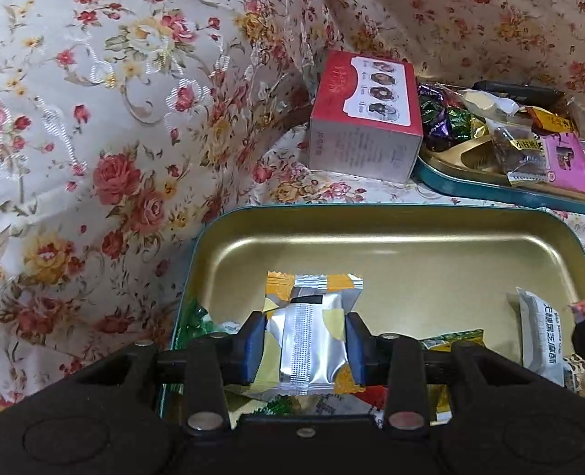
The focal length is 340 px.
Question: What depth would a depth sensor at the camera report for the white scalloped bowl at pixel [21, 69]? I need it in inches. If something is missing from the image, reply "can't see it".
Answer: can't see it

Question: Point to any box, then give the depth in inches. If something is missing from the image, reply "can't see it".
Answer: [364, 116], 10.9 in

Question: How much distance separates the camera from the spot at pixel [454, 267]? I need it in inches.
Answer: about 9.7 in

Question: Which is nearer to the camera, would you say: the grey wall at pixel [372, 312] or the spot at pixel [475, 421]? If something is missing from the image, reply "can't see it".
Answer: can't see it

